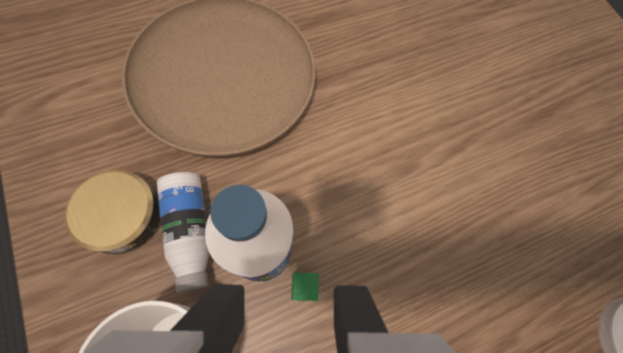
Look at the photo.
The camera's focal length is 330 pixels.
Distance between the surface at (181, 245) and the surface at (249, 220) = 0.171 m
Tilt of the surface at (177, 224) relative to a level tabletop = 4 deg
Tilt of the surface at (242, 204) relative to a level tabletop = 0 deg
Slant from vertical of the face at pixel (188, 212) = 63 deg
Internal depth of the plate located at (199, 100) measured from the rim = 0.021 m
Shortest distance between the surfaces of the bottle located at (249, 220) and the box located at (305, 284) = 0.010 m
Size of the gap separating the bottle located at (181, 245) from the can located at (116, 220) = 0.004 m
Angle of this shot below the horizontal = 70 deg
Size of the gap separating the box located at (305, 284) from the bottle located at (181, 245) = 0.083 m
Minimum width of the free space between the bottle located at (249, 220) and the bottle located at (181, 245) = 0.021 m
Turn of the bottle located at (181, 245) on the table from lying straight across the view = 76 deg
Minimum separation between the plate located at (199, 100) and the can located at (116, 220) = 0.045 m
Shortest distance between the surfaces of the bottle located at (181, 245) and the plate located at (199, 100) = 0.025 m
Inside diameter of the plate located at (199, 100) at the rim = 0.226 m
